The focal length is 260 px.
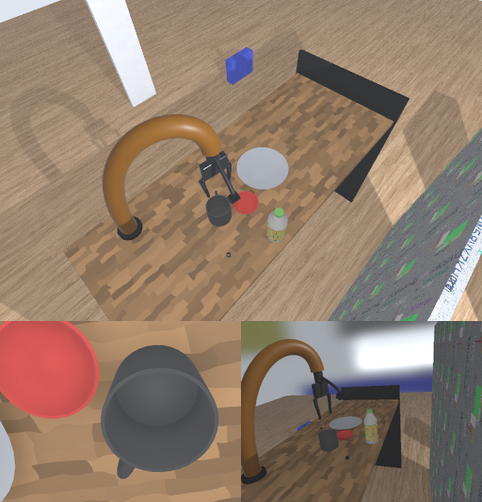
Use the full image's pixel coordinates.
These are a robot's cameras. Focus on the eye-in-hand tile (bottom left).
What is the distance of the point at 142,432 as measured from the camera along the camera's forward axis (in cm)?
27.2

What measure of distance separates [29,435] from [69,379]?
9.1cm

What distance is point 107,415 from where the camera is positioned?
8.59 inches

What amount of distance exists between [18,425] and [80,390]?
9.3cm

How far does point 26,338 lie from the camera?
0.258 metres

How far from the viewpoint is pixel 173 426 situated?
27.6 centimetres

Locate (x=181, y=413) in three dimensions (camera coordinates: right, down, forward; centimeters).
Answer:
(6.7, 0.2, 27.8)

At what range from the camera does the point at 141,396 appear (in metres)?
0.274

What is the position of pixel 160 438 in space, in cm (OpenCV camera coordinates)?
(4.0, 2.7, 26.4)

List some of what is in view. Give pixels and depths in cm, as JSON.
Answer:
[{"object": "mug", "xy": [158, 412], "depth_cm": 28.0}, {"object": "bowl", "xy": [43, 365], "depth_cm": 27.1}]

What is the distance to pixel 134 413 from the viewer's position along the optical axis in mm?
284

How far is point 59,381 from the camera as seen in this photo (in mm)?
276

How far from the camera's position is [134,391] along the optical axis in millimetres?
273
